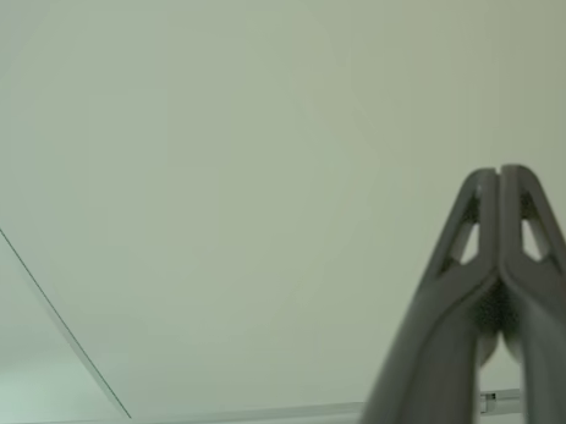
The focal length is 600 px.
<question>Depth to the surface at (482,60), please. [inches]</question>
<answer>29.8 inches</answer>
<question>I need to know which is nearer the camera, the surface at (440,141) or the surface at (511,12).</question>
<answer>the surface at (511,12)</answer>
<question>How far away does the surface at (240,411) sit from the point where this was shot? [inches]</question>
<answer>53.5 inches</answer>
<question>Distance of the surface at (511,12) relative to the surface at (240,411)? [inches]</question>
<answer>38.8 inches</answer>
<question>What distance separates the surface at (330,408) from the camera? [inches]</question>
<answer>51.7 inches</answer>
